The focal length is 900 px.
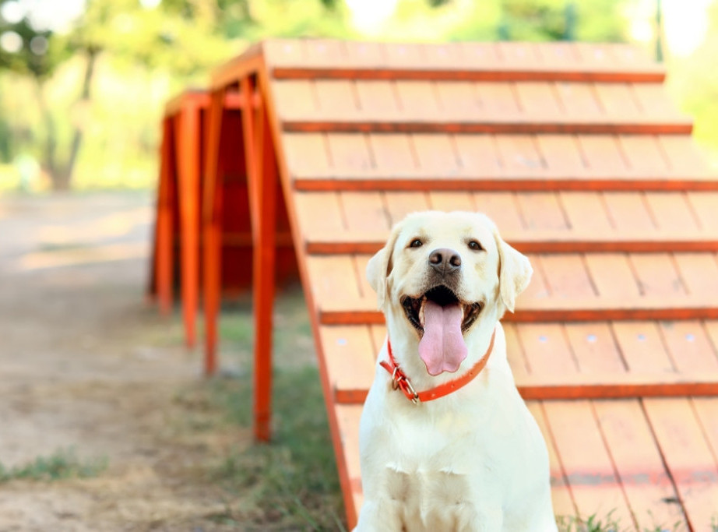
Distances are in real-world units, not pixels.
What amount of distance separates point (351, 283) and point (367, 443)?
160 cm

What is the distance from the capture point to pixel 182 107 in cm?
995

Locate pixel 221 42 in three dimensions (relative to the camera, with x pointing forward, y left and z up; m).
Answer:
(24.14, 3.68, 5.98)

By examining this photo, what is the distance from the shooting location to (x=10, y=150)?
46.6 meters

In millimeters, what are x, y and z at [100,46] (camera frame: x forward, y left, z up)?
(23578, 6750, 5742)

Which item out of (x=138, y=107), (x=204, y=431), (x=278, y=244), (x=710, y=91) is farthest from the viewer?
(x=138, y=107)

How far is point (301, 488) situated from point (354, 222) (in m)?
1.62

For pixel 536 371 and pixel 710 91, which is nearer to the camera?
pixel 536 371

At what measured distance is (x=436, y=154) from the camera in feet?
15.5

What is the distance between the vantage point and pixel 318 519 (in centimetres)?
450

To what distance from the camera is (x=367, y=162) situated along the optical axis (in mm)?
4648

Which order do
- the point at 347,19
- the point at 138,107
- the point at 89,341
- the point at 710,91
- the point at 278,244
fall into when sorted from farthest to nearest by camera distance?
1. the point at 138,107
2. the point at 710,91
3. the point at 347,19
4. the point at 278,244
5. the point at 89,341

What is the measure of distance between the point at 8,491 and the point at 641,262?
11.7 ft

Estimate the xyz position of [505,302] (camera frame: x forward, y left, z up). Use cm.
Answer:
(266, -43, -11)

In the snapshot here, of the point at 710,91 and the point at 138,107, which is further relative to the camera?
the point at 138,107

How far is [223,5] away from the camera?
13.6 meters

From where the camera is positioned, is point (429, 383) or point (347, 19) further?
point (347, 19)

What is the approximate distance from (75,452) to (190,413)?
4.52ft

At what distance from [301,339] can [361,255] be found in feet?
19.3

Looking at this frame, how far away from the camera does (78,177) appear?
148 ft

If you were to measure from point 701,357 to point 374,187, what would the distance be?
5.71ft

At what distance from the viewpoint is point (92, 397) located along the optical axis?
303 inches

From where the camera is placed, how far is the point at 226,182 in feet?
39.3
